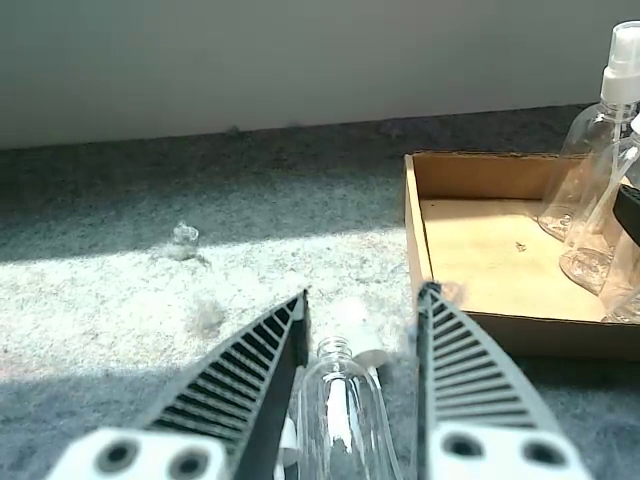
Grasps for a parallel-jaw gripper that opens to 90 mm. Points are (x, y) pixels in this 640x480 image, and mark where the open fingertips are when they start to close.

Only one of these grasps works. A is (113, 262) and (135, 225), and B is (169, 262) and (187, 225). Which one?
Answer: B

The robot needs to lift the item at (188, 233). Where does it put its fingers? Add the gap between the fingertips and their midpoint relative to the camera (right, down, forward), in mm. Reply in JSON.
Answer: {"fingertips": [[184, 266], [190, 221]], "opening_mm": 48, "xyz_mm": [-99, 2, 338]}

